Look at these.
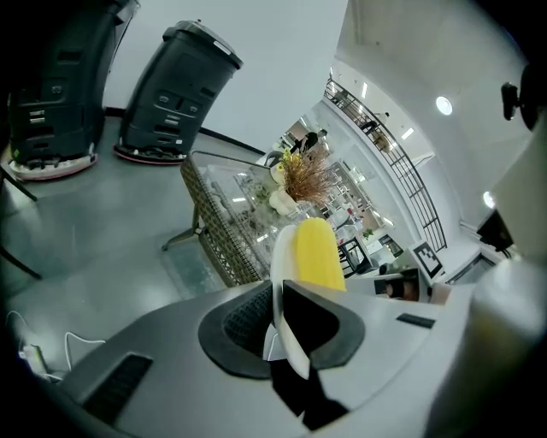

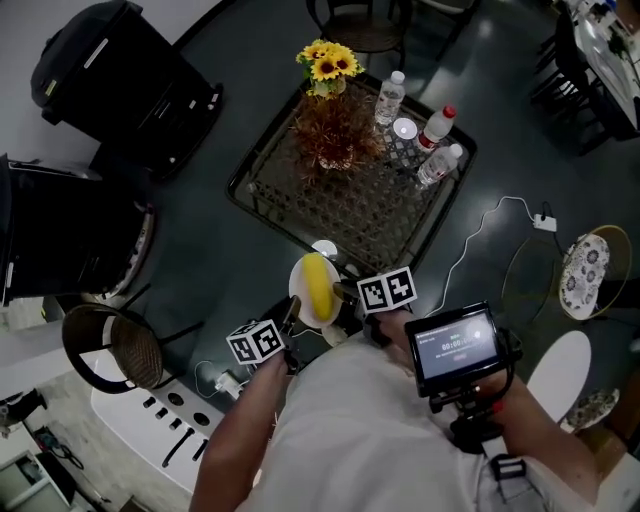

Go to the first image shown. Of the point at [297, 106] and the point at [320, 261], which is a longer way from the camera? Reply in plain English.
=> That's the point at [297, 106].
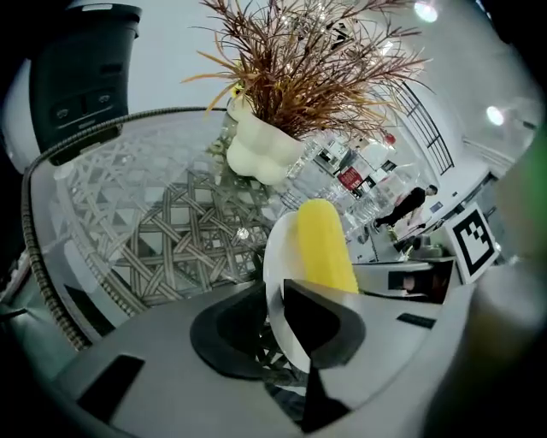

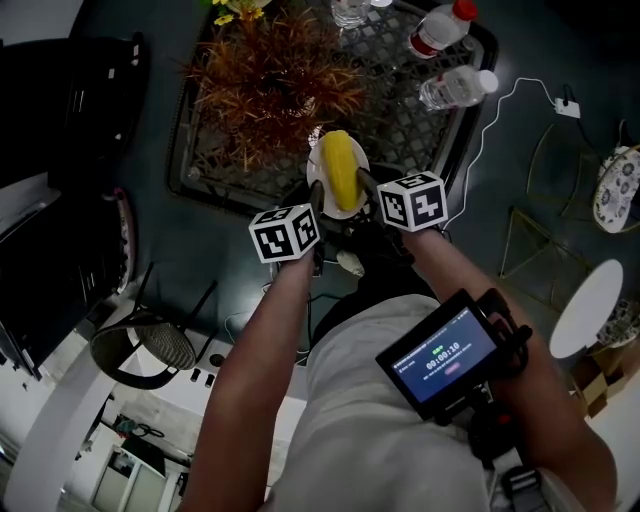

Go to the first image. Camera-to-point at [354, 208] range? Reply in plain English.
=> It's 4.53 m away.
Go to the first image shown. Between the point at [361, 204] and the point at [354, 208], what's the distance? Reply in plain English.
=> 0.35 m
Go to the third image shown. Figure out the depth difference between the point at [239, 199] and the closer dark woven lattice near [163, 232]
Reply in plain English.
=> I'd say 0.07 m.
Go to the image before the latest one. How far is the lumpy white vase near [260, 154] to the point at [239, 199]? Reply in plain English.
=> Around 0.06 m, point to point.
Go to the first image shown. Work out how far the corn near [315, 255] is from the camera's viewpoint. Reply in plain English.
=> I'd estimate 0.13 m.
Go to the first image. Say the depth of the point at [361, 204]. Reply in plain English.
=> Its depth is about 4.40 m.
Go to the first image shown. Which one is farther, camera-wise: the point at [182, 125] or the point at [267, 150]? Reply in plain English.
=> the point at [267, 150]
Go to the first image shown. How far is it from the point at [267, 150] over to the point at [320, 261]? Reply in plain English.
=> Roughly 3.55 m.
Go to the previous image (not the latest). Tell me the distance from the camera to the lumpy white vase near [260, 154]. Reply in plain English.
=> 0.15 m from the camera.
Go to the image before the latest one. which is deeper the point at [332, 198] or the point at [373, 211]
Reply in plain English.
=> That would be the point at [332, 198].
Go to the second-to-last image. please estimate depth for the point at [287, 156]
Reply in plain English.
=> Close to 0.16 m.
